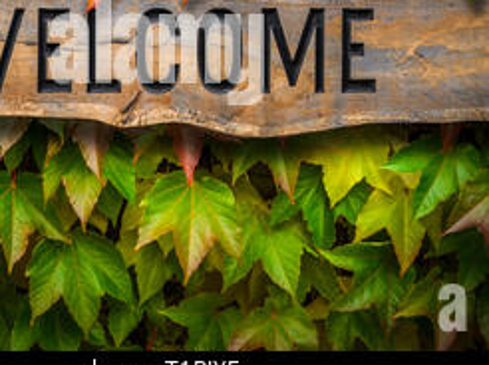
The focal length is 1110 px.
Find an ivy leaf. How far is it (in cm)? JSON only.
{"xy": [191, 219], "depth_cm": 115.2}
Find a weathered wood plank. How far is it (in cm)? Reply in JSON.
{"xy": [402, 52], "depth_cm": 115.3}
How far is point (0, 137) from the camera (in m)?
1.170
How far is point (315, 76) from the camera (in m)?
1.155
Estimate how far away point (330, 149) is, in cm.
118.5
